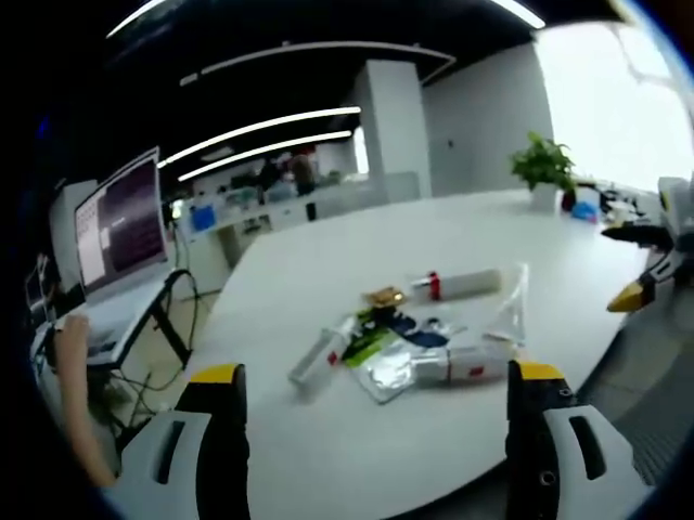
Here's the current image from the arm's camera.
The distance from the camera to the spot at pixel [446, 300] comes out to 0.35 metres.
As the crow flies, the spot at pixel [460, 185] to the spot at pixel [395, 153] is 1.09 metres.
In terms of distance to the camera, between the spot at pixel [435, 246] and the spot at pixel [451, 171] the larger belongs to the spot at pixel [451, 171].
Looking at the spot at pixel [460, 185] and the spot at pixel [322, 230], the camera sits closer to the spot at pixel [322, 230].
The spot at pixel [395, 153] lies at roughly 2.60 metres from the camera.
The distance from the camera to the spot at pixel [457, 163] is 2.87 metres.
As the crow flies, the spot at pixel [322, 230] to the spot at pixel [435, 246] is 0.51 metres.
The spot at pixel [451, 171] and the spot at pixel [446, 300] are 3.25 metres apart.
